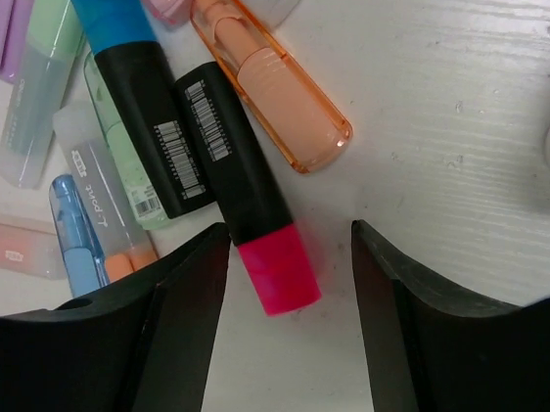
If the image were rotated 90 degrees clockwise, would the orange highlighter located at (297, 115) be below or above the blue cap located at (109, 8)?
Below.
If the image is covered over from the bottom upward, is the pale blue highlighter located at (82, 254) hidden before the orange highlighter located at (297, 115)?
Yes.
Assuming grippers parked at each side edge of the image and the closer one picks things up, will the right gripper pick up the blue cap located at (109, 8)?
No.
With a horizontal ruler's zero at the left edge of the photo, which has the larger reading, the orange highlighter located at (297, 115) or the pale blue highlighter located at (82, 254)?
The orange highlighter.
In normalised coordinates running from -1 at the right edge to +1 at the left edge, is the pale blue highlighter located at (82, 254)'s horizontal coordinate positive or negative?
Positive.
